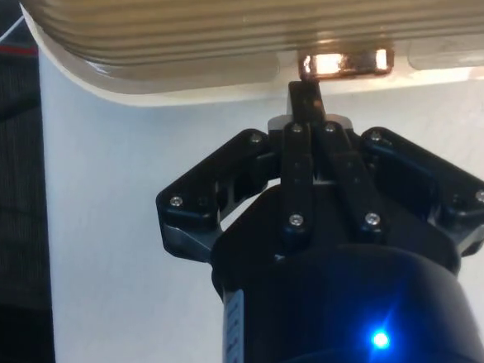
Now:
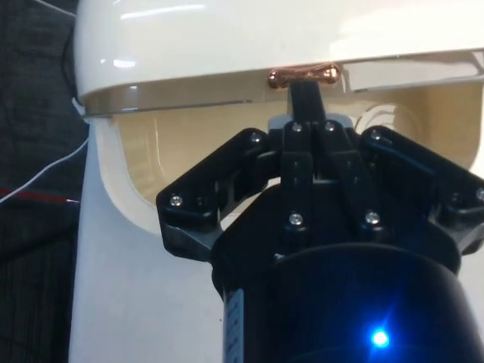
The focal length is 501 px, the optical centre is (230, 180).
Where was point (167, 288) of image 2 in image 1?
[155, 171]
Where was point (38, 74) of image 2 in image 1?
out of view
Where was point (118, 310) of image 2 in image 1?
[99, 197]
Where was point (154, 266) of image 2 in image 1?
[138, 146]
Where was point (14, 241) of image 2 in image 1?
[2, 103]
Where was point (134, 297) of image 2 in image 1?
[116, 182]
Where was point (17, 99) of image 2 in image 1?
out of view
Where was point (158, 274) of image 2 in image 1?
[143, 156]
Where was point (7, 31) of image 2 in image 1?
out of view
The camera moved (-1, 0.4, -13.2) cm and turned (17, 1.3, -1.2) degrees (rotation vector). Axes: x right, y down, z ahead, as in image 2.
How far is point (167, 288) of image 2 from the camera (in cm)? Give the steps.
In image 1: (155, 171)
Lens distortion: small
Corrected for the turn = (155, 171) rotated by (-17, -1.3, 1.2) degrees = (139, 322)
Parallax in y = 322 − 288 = 34 px
Pixels from centre = 322 − 180 = 142 px
Depth = (focal length × move down − pixels from centre × move ahead) / parallax = (501 × 0.4 − 142 × (-13.2)) / 34 = (200.4 − (-1874.4)) / 34 = 2074.8 / 34 = 61.0 cm
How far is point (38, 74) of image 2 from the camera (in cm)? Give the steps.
In image 1: out of view, so can't triangulate
Depth by eye ≈ 142.3 cm
